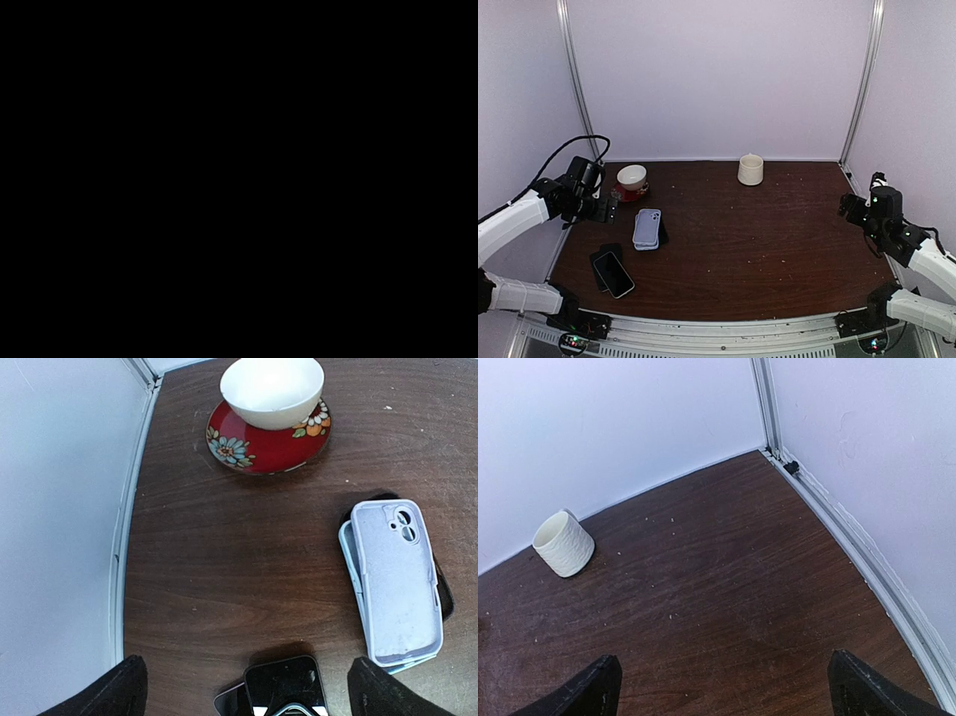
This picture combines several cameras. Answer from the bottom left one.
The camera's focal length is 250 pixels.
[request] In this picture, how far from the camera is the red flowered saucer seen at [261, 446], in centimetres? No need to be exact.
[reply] About 29 centimetres
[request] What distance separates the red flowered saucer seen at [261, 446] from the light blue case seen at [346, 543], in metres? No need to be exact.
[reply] About 0.15 metres
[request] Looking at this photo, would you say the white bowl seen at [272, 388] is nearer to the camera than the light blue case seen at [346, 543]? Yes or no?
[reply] No
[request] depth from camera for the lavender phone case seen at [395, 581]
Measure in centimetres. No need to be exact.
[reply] About 21 centimetres
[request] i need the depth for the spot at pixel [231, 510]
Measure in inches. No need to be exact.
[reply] About 11 inches
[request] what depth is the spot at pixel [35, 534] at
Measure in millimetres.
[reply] About 198 millimetres
